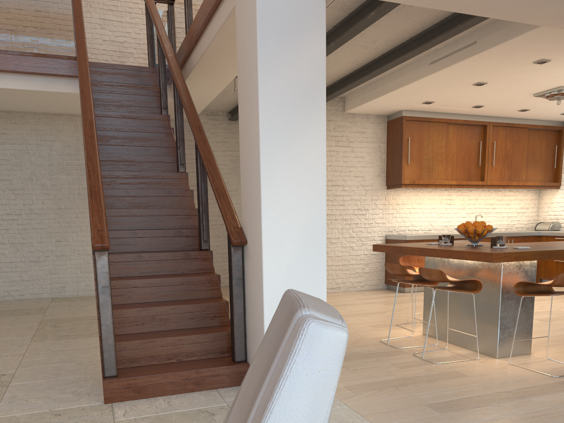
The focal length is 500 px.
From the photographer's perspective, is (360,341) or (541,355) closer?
(541,355)

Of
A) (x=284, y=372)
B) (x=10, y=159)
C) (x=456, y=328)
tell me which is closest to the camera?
(x=284, y=372)

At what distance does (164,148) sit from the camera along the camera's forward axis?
580cm

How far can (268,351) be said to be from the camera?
3.70 feet

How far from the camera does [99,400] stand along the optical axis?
10.5ft

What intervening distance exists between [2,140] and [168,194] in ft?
14.1

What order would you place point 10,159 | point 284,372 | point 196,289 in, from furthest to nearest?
point 10,159, point 196,289, point 284,372

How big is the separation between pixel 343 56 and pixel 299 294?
5.51 meters

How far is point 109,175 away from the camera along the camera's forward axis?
5112 mm

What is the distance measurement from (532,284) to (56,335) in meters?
4.63

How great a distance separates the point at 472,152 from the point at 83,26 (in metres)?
6.02

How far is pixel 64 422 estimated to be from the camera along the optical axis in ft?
9.32

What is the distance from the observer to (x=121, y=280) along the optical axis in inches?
154

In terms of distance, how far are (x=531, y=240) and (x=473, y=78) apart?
3783 mm

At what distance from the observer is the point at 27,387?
351 cm

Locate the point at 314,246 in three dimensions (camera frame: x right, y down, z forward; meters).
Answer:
(0.21, 0.23, 3.30)

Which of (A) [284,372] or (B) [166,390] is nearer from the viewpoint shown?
(A) [284,372]

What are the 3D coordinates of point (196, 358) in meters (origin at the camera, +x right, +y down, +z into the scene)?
(-0.63, 1.07, 3.60)

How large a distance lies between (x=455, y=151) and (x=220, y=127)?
3.96 metres

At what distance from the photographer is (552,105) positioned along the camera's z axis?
798cm

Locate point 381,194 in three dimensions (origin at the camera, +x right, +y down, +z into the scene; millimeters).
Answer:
(1629, -271, 8442)

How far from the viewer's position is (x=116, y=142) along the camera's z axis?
5.63 metres

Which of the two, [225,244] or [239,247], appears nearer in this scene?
[239,247]
